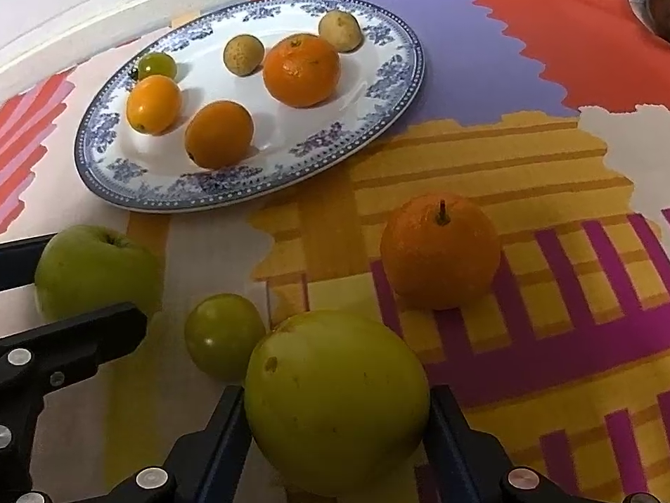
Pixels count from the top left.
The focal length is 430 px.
### Cropping in from just one edge, from which edge, bottom or top, would the green fruit @ (x=336, y=393) survive longer than the orange @ (x=441, y=247)?
top

### Which object has less sideways clearance from the picture's left border, the green fruit @ (x=336, y=393) or the orange @ (x=441, y=247)?
the green fruit

### If a tracker's offset is estimated x minus true x (rightward positive), and it put the estimate on the orange @ (x=441, y=247) when the truth was the green fruit @ (x=336, y=393), is the offset positive or negative?
positive

### Say the plate @ (x=133, y=171) is blown leftward. Does it drift toward the middle or the edge of the image?
the edge

### If you cropped rows off the bottom of the photo one at a time, which of the green fruit @ (x=336, y=393) or the orange @ (x=441, y=247) would disappear first?
the green fruit

